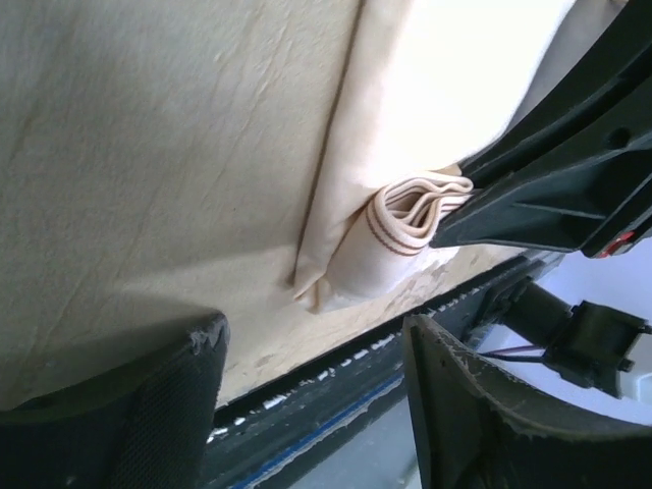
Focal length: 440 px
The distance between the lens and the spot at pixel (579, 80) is 6.8 inches.
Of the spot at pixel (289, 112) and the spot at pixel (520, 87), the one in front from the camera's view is the spot at pixel (289, 112).
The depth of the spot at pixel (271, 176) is 5.0 inches.
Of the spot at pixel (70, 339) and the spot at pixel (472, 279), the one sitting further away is the spot at pixel (472, 279).
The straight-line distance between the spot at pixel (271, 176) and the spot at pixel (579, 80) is 5.3 inches.
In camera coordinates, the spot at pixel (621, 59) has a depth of 6.4 inches.
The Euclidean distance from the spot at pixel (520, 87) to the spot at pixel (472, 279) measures 10.5 inches.
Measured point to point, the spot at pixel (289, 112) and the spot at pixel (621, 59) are 5.3 inches apart.
